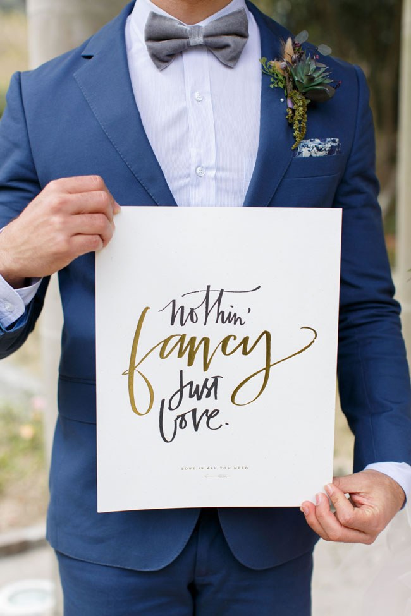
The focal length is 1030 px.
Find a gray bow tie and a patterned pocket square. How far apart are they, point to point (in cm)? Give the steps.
Gray bow tie: at (187, 36), depth ≈ 124.1 cm
Patterned pocket square: at (318, 147), depth ≈ 124.0 cm
Offset across the image ≈ 20.6 cm
Depth offset = 124.1 − 124.0 = 0.1 cm
Straight-line distance = √(offset across the image² + depth offset²) = √(20.6² + 0.1²) = 20.6 cm
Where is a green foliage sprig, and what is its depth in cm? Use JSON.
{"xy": [300, 81], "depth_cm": 122.7}
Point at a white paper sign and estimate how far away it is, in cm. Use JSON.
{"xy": [217, 356], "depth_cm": 113.6}
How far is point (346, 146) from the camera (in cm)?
125.9
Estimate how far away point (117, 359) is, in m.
1.130
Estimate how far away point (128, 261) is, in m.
1.120
